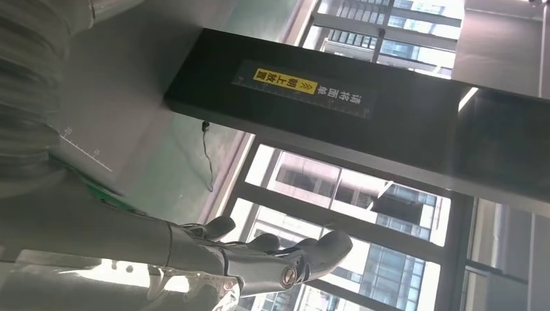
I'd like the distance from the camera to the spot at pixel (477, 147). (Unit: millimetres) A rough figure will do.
About 383 mm.

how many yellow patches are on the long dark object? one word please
one

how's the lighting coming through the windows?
bright, partly washed out

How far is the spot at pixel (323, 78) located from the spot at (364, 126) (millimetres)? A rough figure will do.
About 95 mm.

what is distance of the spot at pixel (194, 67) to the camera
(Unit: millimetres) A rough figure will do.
About 470 mm.

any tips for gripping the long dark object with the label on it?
grip it firmly across its narrow width and keep your fingers off the label.

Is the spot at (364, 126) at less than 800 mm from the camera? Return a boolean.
True

